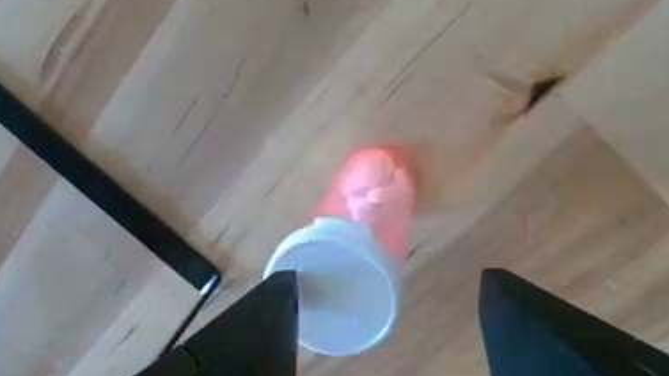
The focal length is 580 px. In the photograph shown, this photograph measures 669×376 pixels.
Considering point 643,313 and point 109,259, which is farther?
point 109,259

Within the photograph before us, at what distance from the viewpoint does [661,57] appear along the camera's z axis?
13.9 cm

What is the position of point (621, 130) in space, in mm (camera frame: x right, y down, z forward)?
(74, -15, 147)

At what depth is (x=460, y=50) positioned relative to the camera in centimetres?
14.9

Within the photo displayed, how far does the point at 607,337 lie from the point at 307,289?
5.3cm

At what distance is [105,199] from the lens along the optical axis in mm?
191

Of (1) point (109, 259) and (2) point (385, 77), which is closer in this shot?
(2) point (385, 77)

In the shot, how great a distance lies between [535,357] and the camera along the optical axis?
82 mm

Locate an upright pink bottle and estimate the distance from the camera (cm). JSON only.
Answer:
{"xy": [345, 268], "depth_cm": 10.6}

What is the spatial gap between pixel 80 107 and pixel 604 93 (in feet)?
0.50

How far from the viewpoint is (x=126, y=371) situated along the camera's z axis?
219 mm

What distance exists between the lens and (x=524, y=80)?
0.486ft

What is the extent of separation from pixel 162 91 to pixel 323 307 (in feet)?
0.31

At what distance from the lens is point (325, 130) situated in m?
0.17

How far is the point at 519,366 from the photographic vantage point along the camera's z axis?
0.09m

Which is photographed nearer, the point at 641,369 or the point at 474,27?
the point at 641,369

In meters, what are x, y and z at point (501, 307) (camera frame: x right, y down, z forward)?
(0.027, 0.020, 0.093)

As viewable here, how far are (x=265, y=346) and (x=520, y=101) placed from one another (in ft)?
0.34
